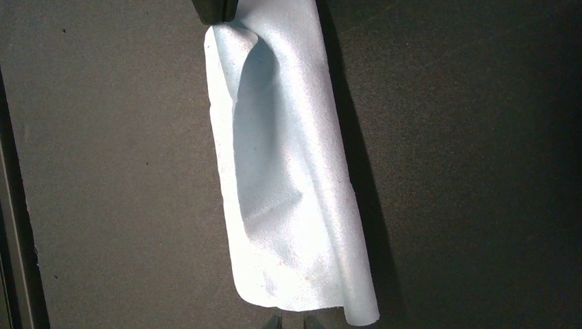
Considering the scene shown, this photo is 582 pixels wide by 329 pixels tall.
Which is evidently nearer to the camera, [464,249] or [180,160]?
[464,249]

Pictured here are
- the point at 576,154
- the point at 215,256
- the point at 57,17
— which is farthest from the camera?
the point at 57,17

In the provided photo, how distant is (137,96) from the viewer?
15.7 cm

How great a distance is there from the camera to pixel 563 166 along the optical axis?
10.9 cm

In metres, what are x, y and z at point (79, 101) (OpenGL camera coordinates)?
(-0.118, 0.037, -0.167)

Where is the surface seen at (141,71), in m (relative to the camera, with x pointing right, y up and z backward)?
(-0.078, 0.050, -0.157)

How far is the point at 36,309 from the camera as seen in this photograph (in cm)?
17.2

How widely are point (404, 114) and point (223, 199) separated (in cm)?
9.0

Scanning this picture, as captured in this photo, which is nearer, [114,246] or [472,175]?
[472,175]

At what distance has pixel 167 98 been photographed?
0.152 metres

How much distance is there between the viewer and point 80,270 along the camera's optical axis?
0.541 ft

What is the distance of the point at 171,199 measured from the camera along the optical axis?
15.1 cm

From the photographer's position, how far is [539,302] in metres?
0.110

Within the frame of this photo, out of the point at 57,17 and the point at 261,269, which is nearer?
the point at 261,269

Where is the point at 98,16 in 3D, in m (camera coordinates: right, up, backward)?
(-0.106, 0.084, -0.165)

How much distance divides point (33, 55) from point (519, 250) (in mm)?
268

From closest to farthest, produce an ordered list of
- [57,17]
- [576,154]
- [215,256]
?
[576,154], [215,256], [57,17]

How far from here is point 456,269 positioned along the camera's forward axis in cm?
11.7

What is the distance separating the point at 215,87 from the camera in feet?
0.455

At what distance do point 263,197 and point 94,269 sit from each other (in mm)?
112

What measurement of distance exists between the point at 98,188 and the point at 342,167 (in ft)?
0.440

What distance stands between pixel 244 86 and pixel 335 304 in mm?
100

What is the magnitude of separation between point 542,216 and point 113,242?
0.648 feet
